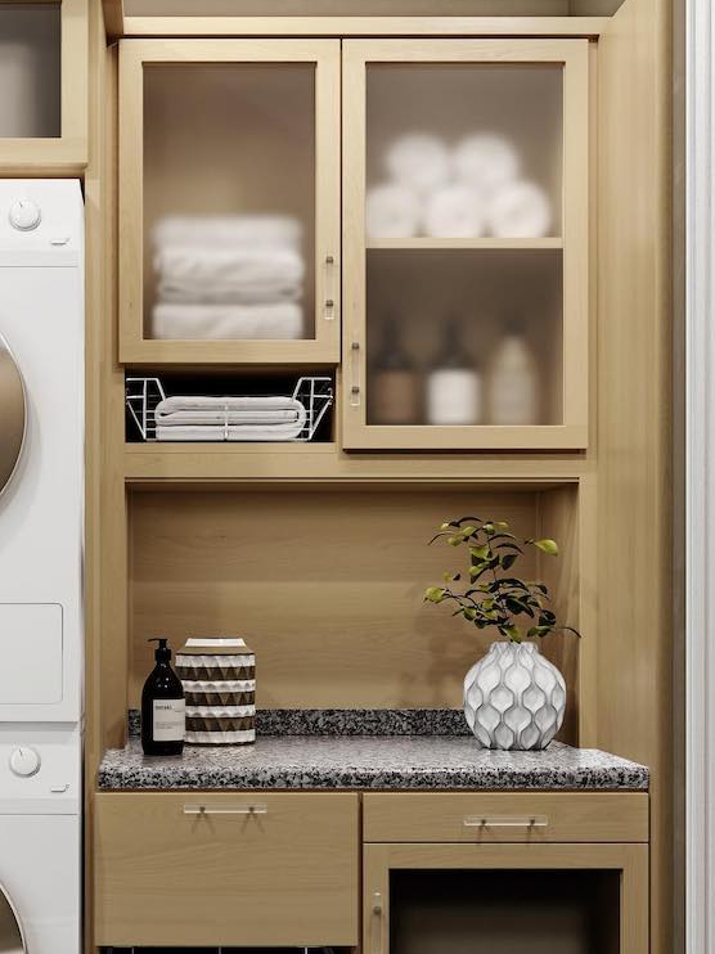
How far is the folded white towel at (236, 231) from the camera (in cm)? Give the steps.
Endpoints: (151, 231), (302, 231)
Physical size ≈ 29.8 cm
Apparent size = 302 - 151 = 151 px
Focal length ≈ 1270 px
Depth = focal length × physical size / apparent size = 1270 × 29.8 / 151 = 250.6 cm
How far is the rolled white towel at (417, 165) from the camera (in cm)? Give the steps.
Endpoints: (383, 162), (450, 162)
Physical size ≈ 13.4 cm
Apparent size = 450 - 383 = 67 px
Depth = focal length × physical size / apparent size = 1270 × 13.4 / 67 = 254.0 cm
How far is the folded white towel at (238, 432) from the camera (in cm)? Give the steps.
Endpoints: (155, 432), (301, 432)
Physical size ≈ 29.3 cm
Apparent size = 301 - 155 = 146 px
Depth = focal length × physical size / apparent size = 1270 × 29.3 / 146 = 254.9 cm
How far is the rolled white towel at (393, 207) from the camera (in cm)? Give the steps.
Endpoints: (392, 183), (392, 238)
Physical size ≈ 10.9 cm
Apparent size = 238 - 183 = 55 px
Depth = focal length × physical size / apparent size = 1270 × 10.9 / 55 = 251.7 cm
